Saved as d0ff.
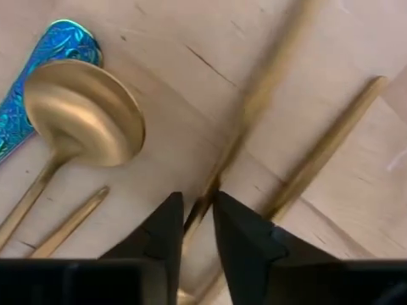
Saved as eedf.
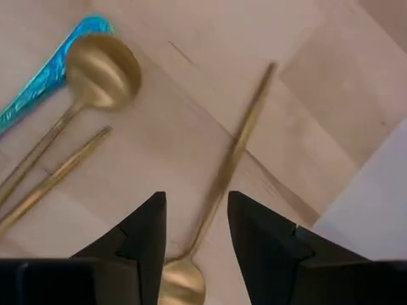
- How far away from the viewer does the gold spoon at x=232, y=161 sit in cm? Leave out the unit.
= 18
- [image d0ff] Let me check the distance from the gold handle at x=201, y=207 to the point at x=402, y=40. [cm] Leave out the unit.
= 9
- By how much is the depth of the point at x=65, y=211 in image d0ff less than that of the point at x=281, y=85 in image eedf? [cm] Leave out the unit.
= 7
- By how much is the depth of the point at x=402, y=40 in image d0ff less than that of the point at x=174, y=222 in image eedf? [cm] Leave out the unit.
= 8
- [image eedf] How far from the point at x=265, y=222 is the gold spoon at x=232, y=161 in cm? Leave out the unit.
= 10
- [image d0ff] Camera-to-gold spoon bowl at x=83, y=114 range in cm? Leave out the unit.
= 8
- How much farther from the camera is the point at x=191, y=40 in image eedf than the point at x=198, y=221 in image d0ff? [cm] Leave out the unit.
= 4
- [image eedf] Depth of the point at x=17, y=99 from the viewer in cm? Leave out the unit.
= 14
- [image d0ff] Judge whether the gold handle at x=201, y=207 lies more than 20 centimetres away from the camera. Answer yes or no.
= no
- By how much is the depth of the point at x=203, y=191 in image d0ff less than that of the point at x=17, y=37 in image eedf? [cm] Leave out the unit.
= 2
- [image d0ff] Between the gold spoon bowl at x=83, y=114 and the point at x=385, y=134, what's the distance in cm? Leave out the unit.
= 11
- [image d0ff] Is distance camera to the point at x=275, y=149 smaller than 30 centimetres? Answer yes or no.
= yes
